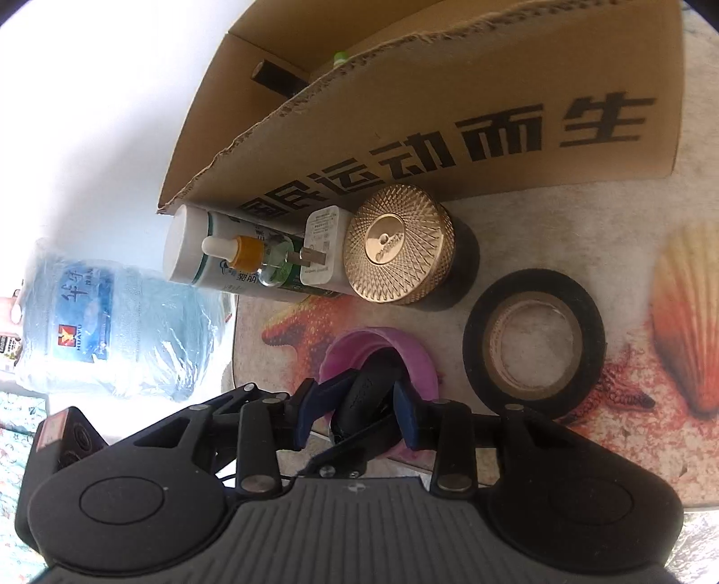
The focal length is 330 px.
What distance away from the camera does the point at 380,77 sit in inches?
3.05

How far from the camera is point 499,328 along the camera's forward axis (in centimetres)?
13.8

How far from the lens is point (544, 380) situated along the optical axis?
0.418 feet

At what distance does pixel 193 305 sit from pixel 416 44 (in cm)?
58.0

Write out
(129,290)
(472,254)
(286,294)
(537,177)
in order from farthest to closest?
(129,290), (286,294), (472,254), (537,177)

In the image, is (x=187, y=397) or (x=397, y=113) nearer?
(x=397, y=113)

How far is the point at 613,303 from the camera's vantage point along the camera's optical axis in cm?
11.0

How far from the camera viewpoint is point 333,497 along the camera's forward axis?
0.06 meters

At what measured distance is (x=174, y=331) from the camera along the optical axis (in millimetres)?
511

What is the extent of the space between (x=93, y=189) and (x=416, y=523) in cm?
85.1

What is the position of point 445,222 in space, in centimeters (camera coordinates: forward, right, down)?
(13.3, 3.7, -3.5)

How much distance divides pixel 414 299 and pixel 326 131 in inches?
3.09

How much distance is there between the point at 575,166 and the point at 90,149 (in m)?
0.88

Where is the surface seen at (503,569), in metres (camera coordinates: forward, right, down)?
(0.036, 0.022, 0.040)

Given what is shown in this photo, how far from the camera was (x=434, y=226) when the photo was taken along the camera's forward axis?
0.424 feet

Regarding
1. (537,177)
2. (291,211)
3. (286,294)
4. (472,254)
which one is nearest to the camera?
(537,177)

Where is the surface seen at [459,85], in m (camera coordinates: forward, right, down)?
(0.076, 0.029, -0.062)

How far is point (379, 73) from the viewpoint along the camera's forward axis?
7.6 centimetres

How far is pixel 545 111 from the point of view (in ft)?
0.26

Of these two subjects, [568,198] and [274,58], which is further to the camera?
[274,58]

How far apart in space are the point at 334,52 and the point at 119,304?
48.0 cm

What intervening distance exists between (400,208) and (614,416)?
0.427 feet

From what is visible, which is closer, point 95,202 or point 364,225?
point 364,225
